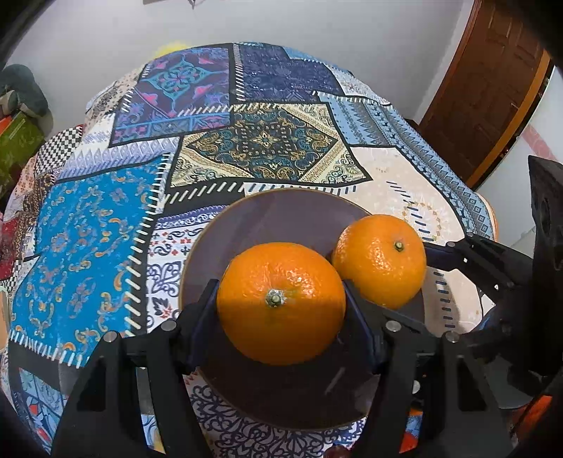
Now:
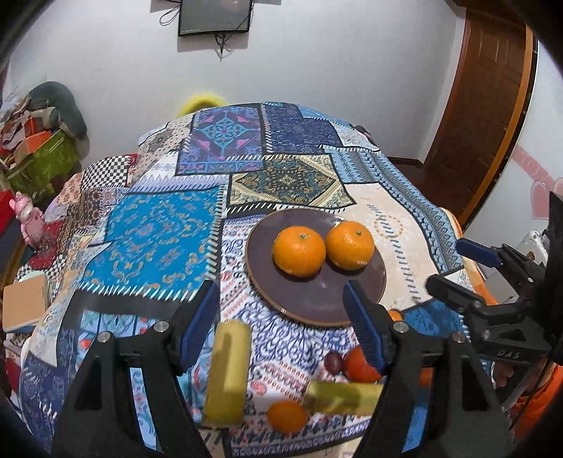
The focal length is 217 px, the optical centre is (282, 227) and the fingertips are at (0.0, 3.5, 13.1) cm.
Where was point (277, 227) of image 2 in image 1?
[242, 234]
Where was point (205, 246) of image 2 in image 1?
[122, 277]
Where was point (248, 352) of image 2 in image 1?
out of view
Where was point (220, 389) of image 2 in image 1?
out of view
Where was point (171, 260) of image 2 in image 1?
[81, 303]
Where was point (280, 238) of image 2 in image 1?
[233, 271]
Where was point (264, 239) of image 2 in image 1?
[215, 262]
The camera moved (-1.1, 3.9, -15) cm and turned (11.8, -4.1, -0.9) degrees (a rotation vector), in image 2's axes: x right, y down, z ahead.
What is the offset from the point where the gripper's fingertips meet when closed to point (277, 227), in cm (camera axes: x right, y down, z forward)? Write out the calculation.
In image 1: (242, 234)
Lens distortion: small
Corrected for the turn = (242, 234) rotated by (-11.8, 4.1, 0.9) degrees = (257, 279)
Parallax in y = 279 - 227 = 52 px
Pixels from centre = 279 - 227 = 52 px
Depth = (focal length · move down - pixels from centre · move ahead) / parallax = (217 · 3.9 - 52 · (-15)) / 52 = (846.3 - (-780)) / 52 = 1626.3 / 52 = 31.3 cm
Right of the camera = (x - centre x) · depth / focal length = (277 - 282) · 31.3 / 217 = -0.7 cm
Down from the camera = (y - centre y) · depth / focal length = (227 - 227) · 31.3 / 217 = 0.0 cm
From the fingertips = (right, down, depth) - fingertips = (-0.7, 0.0, 31.3) - (0.0, 3.5, 13.1) = (-0.7, -3.5, 18.2) cm
Would the fingertips close on that exact spot? no
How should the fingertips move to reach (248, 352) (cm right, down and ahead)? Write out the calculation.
In image 1: out of view, so can't triangulate
Depth ≈ 17.7 cm
Right of the camera ≈ -3.2 cm
Down from the camera ≈ 11.6 cm
From the fingertips = (right, down, depth) - fingertips = (-3.2, 11.6, 17.7) - (0.0, 3.5, 13.1) = (-3.2, 8.1, 4.6) cm
Would the fingertips close on that exact spot? no
